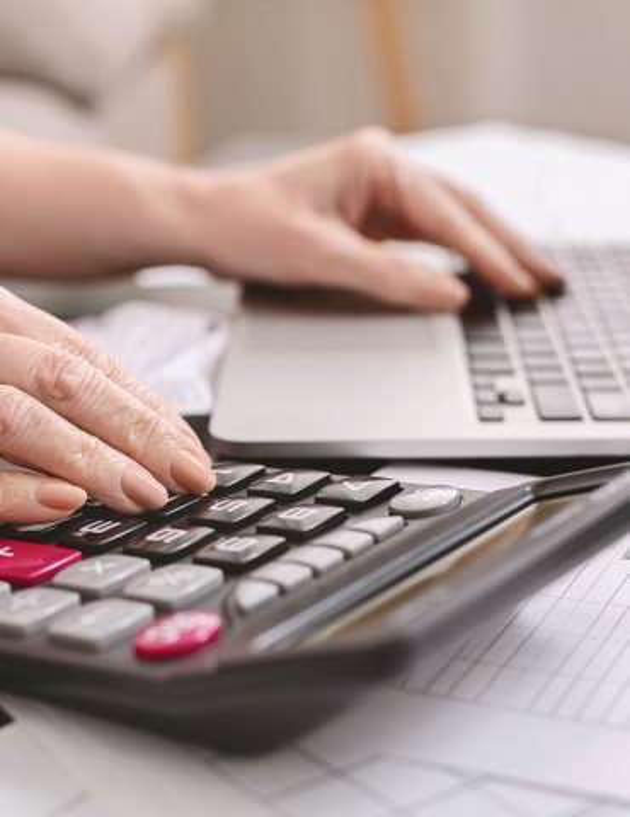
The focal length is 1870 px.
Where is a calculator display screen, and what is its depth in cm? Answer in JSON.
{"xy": [441, 576], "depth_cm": 34.4}
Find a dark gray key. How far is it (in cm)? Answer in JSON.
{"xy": [101, 574], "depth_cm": 35.3}
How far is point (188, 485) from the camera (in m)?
0.397
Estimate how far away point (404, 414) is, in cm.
45.6
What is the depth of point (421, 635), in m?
0.318
